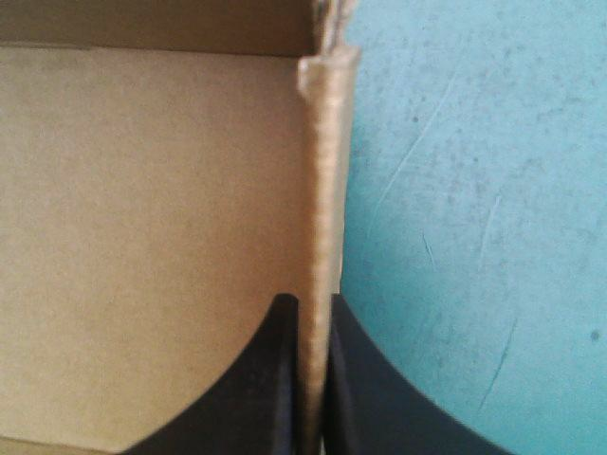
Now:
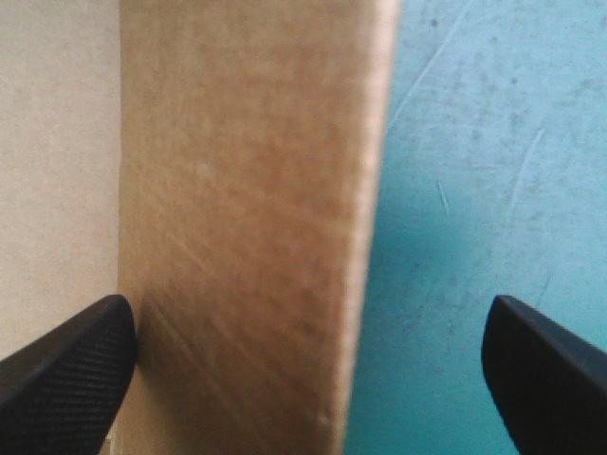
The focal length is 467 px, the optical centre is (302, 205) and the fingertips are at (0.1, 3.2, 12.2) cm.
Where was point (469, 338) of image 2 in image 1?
[455, 370]
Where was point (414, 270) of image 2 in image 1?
[408, 309]
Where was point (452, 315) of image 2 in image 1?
[440, 348]
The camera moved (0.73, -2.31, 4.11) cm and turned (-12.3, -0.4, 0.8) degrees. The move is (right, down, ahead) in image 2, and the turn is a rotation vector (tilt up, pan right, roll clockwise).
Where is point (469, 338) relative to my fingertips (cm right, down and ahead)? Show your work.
In image 1: (455, 370)
Lens distortion: small
With the camera's turn undone = (455, 370) rotated by (12.3, 0.4, -0.8) degrees = (452, 262)
Shift in y = 262 − 338 = -76 px
Pixels from centre = 262 − 205 = 57 px
Depth = (focal length × move down − pixels from centre × move ahead) ÷ shift = (467 × (-2.31) − 57 × 4.11) ÷ (-76) = (-1078.77 − 234.27) ÷ (-76) = -1313.04 ÷ (-76) = 17.3 cm
Right of the camera = (x − centre x) × depth ÷ focal length = (469 − 302) × 17.3 ÷ 467 = 6.2 cm
Down from the camera = (y − centre y) × depth ÷ focal length = (338 − 205) × 17.3 ÷ 467 = 4.9 cm
Offset = (right, down, depth) − fingertips = (6.2, 4.9, 17.3) − (0.1, 3.2, 12.2) = (6.1, 1.7, 5.1) cm
Between the fingers? no
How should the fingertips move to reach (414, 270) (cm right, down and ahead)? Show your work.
In image 1: (408, 309)
Lens distortion: small
With the camera's turn undone = (408, 309) rotated by (12.3, 0.4, -0.8) degrees = (410, 206)
Shift in y = 206 − 270 = -64 px
Pixels from centre = 206 − 205 = 1 px
Depth = (focal length × move down − pixels from centre × move ahead) ÷ shift = (467 × (-2.31) − 1 × 4.11) ÷ (-64) = (-1078.77 − 4.11) ÷ (-64) = -1082.88 ÷ (-64) = 16.9 cm
Right of the camera = (x − centre x) × depth ÷ focal length = (414 − 302) × 16.9 ÷ 467 = 4.1 cm
Down from the camera = (y − centre y) × depth ÷ focal length = (270 − 205) × 16.9 ÷ 467 = 2.4 cm
Offset = (right, down, depth) − fingertips = (4.1, 2.4, 16.9) − (0.1, 3.2, 12.2) = (4.0, -0.8, 4.7) cm
Between the fingers? no
